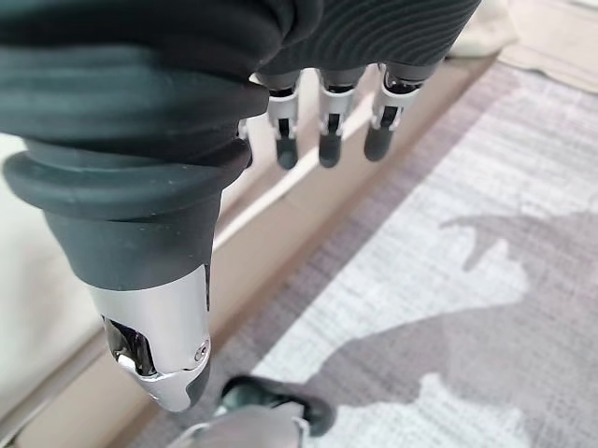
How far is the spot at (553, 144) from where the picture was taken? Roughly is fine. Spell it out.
Seventy-seven centimetres
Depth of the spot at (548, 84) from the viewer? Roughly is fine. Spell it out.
Eighty-nine centimetres
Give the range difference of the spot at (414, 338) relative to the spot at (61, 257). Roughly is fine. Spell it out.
Thirty centimetres
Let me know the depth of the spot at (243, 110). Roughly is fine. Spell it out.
Six centimetres
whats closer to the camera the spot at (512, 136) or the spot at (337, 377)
The spot at (337, 377)
